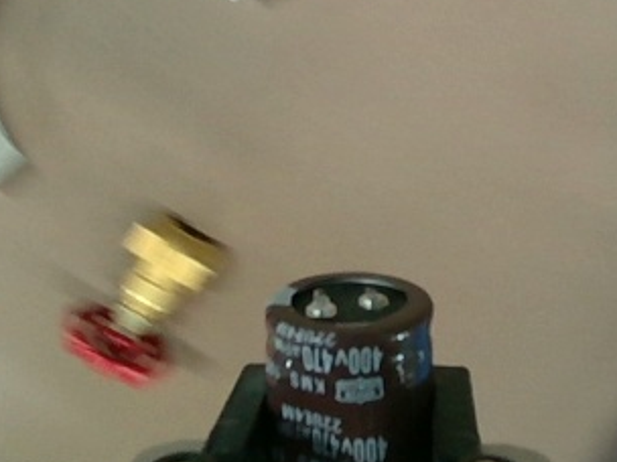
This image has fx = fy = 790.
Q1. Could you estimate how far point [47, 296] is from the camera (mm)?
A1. 433

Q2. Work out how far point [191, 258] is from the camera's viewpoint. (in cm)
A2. 37.2

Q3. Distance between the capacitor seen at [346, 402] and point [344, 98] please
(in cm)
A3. 23.1

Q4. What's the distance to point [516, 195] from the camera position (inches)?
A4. 13.3

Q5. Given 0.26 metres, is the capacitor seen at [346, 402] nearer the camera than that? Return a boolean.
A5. True

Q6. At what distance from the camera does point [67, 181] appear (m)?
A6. 0.403

